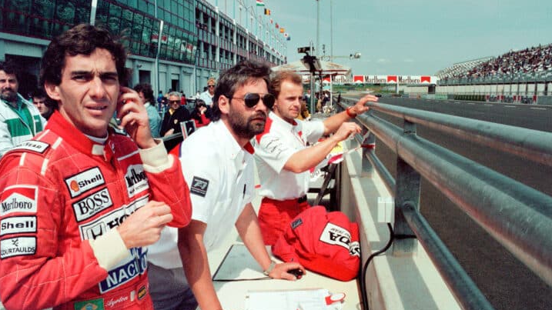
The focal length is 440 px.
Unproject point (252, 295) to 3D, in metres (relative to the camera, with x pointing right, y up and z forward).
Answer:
(-0.13, -0.74, 2.32)

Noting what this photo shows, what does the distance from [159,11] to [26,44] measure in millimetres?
19526

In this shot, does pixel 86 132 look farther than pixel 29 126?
No

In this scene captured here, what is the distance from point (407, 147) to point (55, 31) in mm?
26373

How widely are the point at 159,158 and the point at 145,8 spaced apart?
3821 centimetres

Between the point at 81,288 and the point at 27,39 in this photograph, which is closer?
the point at 81,288

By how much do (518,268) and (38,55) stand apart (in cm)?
2458

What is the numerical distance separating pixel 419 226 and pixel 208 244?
1196 mm

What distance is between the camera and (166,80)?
4350cm

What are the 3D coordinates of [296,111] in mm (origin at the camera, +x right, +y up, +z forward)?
(180, 393, 3912)

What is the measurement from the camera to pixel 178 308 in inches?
96.2

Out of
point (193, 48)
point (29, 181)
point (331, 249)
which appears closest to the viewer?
point (29, 181)

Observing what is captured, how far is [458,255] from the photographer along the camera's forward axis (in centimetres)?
495

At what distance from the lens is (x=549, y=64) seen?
52362 millimetres

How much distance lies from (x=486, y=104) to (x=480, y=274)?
1740 inches

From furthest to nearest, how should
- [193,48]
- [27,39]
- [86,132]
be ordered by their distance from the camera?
[193,48]
[27,39]
[86,132]

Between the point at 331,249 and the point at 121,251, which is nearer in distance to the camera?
the point at 121,251

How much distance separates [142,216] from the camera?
149 centimetres

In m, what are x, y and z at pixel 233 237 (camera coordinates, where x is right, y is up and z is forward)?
(-0.35, -0.69, 3.65)

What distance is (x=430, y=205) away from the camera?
7241 millimetres

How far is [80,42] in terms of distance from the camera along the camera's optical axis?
1.60 meters

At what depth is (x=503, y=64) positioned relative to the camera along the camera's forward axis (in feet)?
228

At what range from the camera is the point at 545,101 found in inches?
1543
